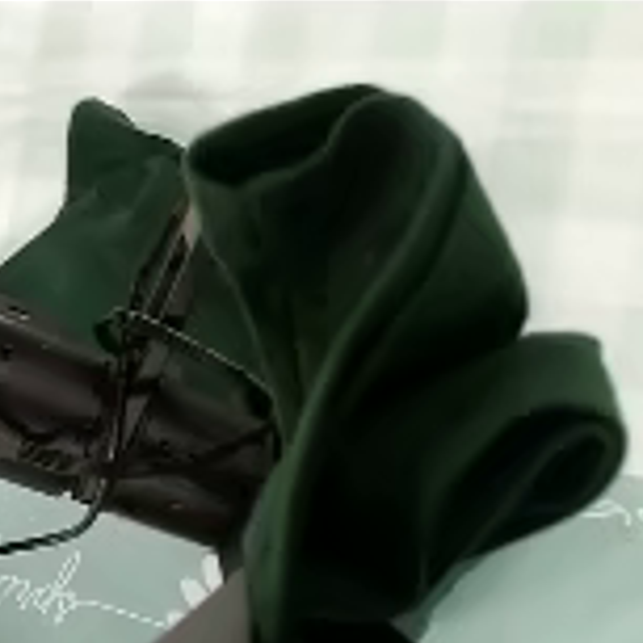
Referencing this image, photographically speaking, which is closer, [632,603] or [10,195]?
[632,603]

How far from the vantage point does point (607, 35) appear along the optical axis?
0.493m

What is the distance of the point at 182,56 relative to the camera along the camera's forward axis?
59.1 cm

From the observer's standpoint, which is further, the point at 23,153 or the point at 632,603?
the point at 23,153

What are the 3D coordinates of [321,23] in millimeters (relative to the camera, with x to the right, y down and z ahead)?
(-1, -166, 556)

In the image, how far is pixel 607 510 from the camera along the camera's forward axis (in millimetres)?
456

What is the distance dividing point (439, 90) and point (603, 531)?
0.241 m

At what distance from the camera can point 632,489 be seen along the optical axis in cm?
45.3

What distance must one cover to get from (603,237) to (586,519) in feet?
0.446

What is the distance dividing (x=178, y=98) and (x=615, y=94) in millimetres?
251

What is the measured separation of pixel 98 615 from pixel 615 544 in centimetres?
29.8

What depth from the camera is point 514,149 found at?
1.652 ft

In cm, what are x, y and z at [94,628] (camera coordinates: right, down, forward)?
(-13.5, 18.3, 55.6)

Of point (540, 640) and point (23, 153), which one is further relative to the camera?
point (23, 153)

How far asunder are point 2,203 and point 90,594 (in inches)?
10.32

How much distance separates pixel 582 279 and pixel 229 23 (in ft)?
0.849

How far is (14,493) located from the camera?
0.595 meters

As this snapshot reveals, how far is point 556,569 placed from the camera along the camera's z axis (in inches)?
18.09

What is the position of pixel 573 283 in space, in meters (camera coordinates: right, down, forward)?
(0.123, -0.018, 0.481)

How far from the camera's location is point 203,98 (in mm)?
581

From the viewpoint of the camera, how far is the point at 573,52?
1.636ft
